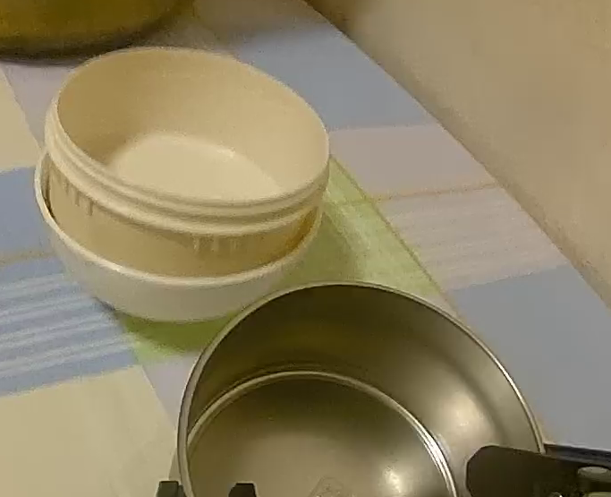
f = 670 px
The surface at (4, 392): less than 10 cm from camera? no
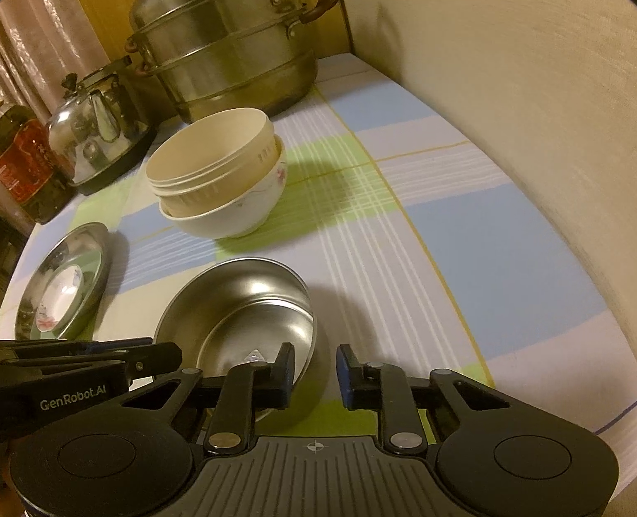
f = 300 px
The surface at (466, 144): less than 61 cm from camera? yes
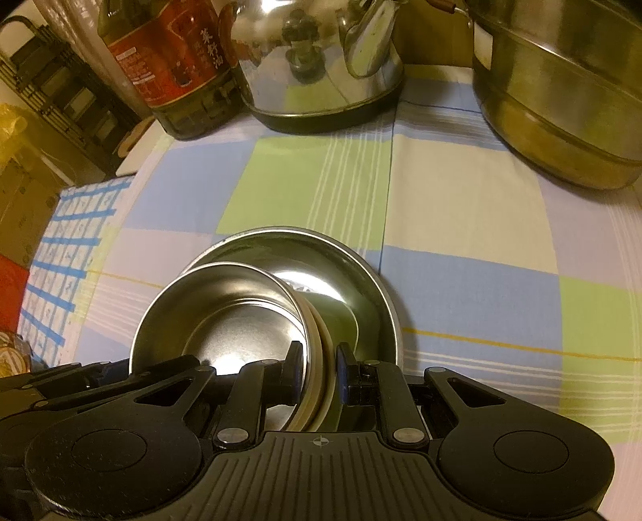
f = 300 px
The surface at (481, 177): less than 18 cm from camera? no
